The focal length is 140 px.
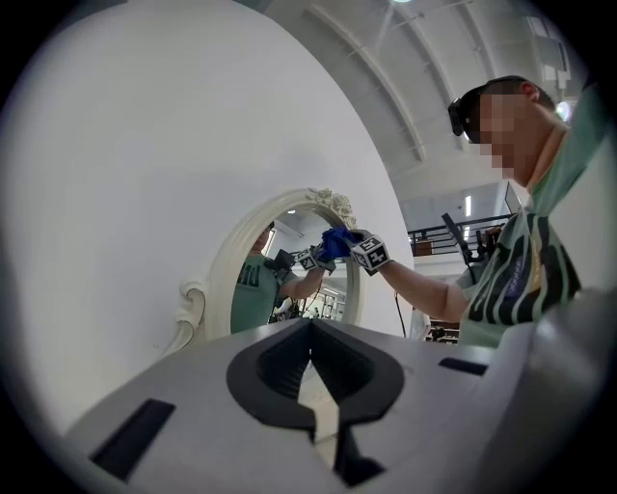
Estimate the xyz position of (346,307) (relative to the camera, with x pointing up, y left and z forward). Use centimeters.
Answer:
(-24.5, -15.5, 56.3)

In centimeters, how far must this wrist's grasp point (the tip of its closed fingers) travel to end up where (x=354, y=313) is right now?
50.7

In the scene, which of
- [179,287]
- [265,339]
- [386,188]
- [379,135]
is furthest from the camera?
[379,135]

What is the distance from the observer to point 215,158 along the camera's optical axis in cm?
27.7

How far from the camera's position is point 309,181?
0.476 m

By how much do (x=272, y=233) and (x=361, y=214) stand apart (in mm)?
508

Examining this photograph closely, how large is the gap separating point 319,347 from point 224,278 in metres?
0.228

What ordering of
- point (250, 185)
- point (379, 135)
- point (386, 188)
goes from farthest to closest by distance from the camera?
1. point (379, 135)
2. point (386, 188)
3. point (250, 185)

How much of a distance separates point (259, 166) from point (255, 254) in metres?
0.237

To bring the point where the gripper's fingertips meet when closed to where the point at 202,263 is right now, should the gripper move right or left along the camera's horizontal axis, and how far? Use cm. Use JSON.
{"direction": "left", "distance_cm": 21.4}

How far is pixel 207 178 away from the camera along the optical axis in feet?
0.870

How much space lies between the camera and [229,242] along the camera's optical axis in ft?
0.898

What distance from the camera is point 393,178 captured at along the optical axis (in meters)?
4.432

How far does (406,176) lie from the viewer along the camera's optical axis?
421.1 centimetres

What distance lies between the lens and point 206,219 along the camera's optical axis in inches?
10.22

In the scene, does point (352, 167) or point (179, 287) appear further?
point (352, 167)

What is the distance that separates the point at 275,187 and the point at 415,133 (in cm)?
568.1

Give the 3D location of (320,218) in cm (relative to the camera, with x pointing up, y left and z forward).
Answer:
(10.4, -4.2, 51.1)

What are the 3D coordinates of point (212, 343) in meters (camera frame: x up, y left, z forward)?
(-0.053, 0.053, 0.063)

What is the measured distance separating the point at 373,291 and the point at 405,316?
3.076ft

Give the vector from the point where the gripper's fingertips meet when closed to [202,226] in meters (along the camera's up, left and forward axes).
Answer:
(0.096, 0.220, 0.144)

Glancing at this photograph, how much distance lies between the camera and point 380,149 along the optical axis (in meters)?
3.991

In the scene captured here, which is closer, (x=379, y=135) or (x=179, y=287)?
(x=179, y=287)

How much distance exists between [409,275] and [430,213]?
19.024ft

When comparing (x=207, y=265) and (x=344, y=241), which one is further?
(x=344, y=241)

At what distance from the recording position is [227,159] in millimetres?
296

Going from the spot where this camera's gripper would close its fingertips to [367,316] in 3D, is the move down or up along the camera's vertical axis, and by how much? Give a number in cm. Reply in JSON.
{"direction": "down", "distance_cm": 26.9}
